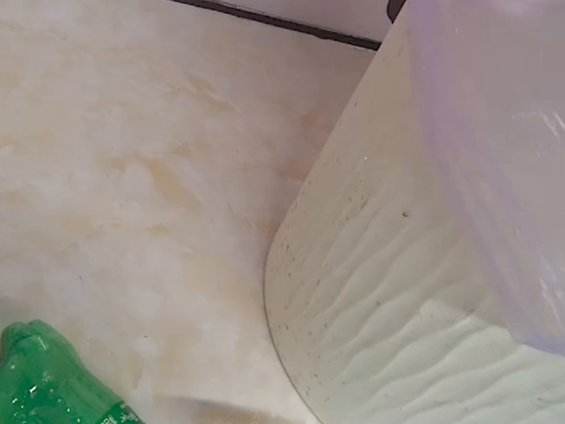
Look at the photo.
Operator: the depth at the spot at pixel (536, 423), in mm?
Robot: Around 276 mm
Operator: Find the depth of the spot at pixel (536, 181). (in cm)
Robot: Around 20.1 cm
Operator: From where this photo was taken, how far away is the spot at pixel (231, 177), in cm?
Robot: Around 45.8 cm
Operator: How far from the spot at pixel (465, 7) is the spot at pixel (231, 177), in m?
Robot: Around 0.273 m
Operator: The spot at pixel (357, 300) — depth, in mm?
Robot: Around 305 mm
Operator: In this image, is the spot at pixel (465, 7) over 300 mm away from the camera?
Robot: No
